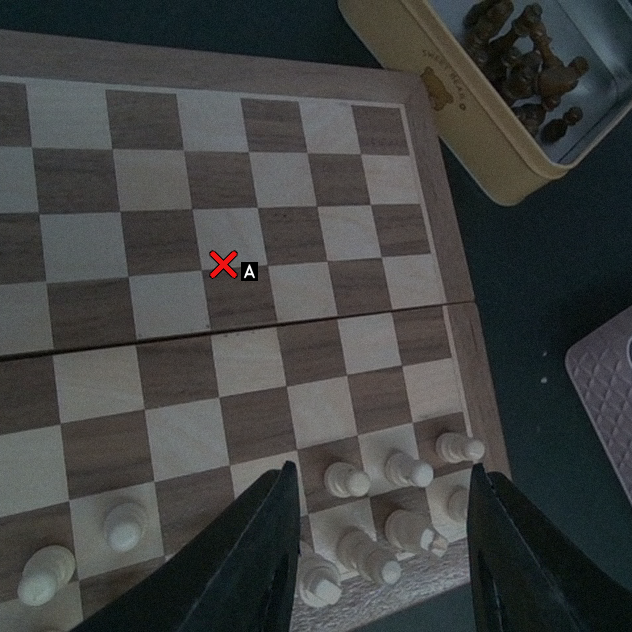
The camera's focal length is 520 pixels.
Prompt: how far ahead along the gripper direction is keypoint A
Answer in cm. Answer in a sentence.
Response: The forward offset of keypoint A from the gripper's fingertips along the gripper's pointing direction is 15.4 cm.

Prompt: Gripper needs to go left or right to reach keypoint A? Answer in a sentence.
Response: In the photo, keypoint A is found to the left of the gripper.

